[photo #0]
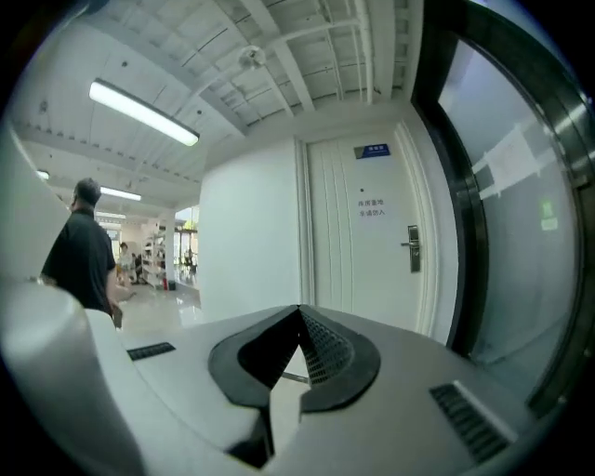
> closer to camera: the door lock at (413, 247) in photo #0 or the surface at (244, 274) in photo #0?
door lock at (413, 247) in photo #0
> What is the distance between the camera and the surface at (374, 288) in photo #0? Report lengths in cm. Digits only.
92.3
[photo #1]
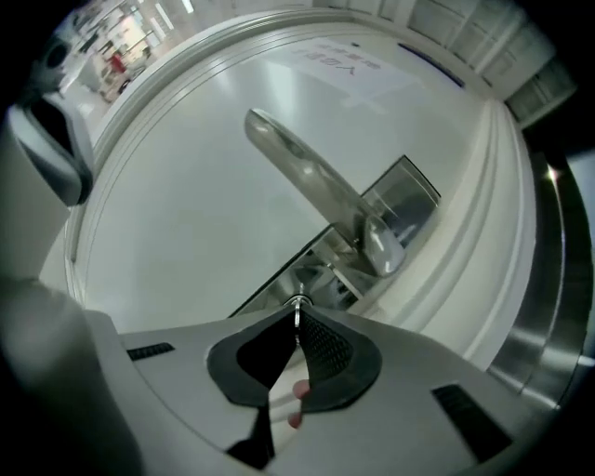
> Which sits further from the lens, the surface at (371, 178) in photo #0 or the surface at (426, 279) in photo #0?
surface at (371, 178) in photo #0
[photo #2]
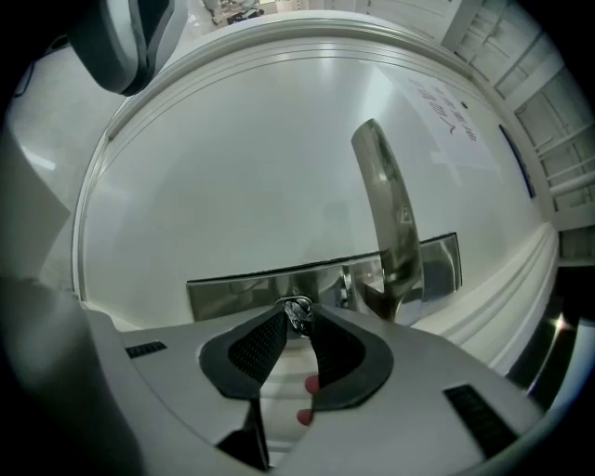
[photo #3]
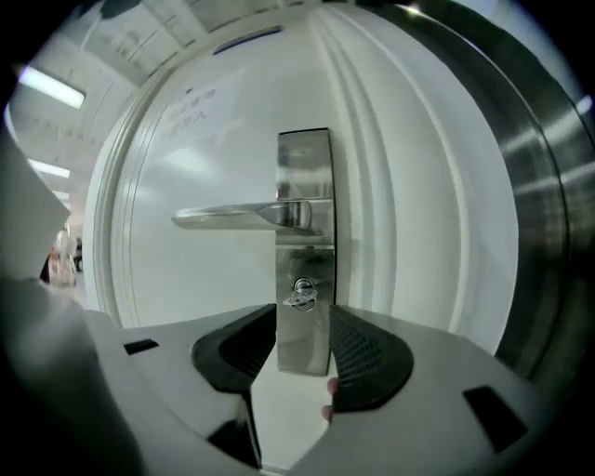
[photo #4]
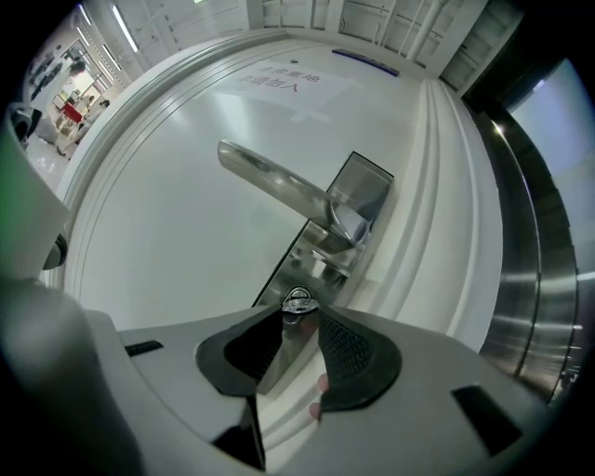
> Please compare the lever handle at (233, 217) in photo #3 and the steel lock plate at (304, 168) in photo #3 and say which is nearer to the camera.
lever handle
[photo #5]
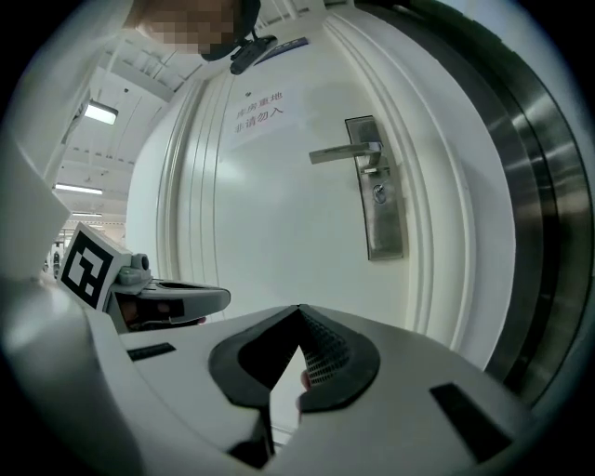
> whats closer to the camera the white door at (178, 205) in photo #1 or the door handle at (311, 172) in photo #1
door handle
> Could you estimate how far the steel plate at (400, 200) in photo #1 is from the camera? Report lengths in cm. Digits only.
12.1
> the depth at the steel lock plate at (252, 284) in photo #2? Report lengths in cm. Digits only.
12.9
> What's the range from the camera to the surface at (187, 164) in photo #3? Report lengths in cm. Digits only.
20.1
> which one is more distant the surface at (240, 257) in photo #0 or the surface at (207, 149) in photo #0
surface at (207, 149) in photo #0
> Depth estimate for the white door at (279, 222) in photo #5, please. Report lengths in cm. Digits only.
33.1
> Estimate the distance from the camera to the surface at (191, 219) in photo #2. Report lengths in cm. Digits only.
15.1
